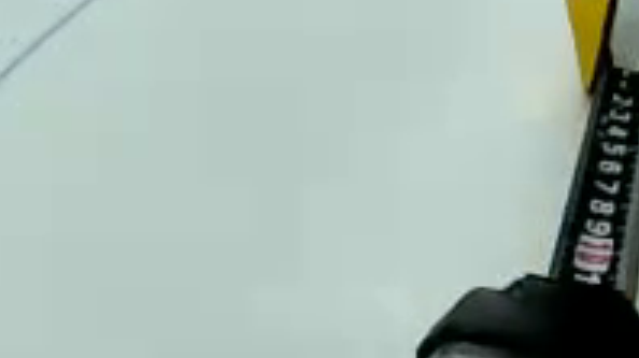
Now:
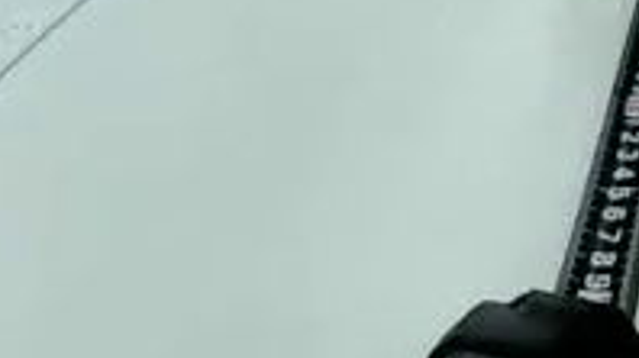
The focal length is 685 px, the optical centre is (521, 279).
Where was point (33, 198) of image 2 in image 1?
[18, 213]
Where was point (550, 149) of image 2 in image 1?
[537, 153]
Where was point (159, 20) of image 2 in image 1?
[143, 36]
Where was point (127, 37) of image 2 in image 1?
[111, 52]
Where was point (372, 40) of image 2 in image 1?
[356, 50]
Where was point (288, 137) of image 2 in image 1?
[274, 146]
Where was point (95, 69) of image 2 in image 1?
[79, 85]
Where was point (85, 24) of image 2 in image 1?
[69, 41]
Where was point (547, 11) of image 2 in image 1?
[530, 18]
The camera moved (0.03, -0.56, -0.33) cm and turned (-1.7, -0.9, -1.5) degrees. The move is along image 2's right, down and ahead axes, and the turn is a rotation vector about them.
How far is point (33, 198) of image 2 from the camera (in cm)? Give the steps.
In image 1: (18, 213)
Lens distortion: too large to triangulate
Depth ≈ 22.9 cm
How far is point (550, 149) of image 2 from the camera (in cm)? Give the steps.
In image 1: (537, 153)
Lens distortion: small
With the camera's turn undone = (537, 153) rotated by (1.7, 0.9, 1.5) degrees = (551, 132)
Disparity in y = 132 - 149 = -17 px
Pixels from centre = 132 - 279 = -147 px
Depth = (focal length * move down - pixels from centre * move ahead) / disparity = (685 * (-0.56) - (-147) * (-0.33)) / (-17) = (-383.6 - 48.51) / (-17) = -432.11 / (-17) = 25.4 cm
